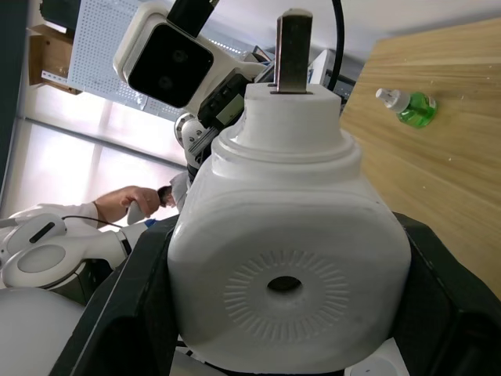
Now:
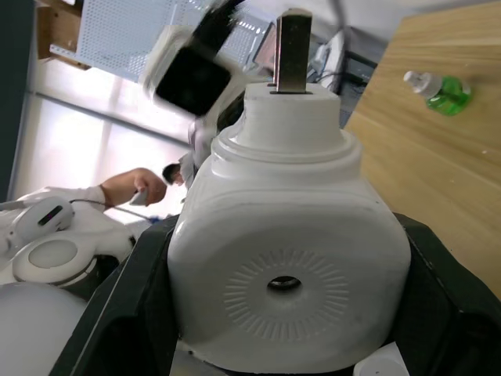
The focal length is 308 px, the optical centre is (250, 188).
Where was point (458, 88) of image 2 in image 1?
[425, 103]
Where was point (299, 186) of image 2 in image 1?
moved
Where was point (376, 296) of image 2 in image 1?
on the gripper
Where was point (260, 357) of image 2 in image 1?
moved
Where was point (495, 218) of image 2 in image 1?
[462, 219]
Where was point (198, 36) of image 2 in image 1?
moved
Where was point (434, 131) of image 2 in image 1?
[407, 142]
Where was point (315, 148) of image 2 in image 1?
moved
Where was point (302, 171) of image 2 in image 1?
moved
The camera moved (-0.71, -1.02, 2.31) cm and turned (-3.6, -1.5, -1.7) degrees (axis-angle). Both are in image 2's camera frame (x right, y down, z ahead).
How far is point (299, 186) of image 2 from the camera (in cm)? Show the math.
Same point in image 1: it moved, so can't triangulate
Estimated depth: about 6.6 cm
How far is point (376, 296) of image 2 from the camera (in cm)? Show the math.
Same point in image 1: it moves with the camera, so can't triangulate
Estimated depth: about 7.0 cm
